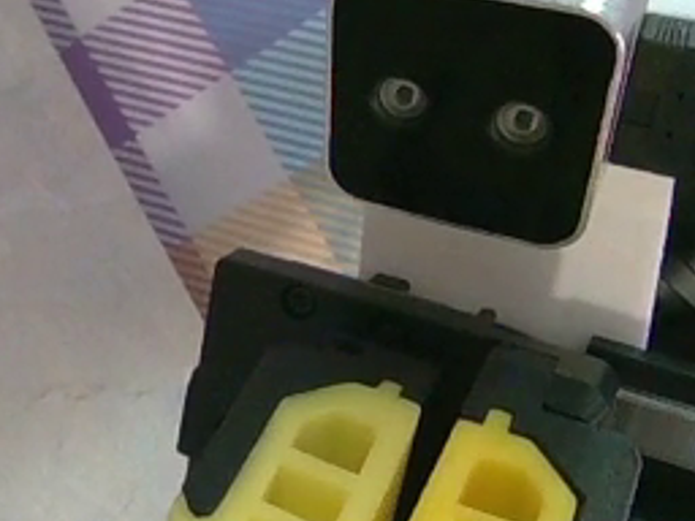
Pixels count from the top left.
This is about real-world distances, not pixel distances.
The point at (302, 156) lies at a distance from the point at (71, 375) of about 29.4 cm.
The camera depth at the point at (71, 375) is 52.3 cm.
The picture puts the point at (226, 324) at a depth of 19.4 cm.
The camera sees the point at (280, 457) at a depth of 15.3 cm.
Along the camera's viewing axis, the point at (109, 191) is 67.2 cm out.
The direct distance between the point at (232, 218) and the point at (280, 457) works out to 63.4 cm.
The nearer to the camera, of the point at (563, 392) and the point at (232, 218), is the point at (563, 392).
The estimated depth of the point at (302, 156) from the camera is 76.4 cm.
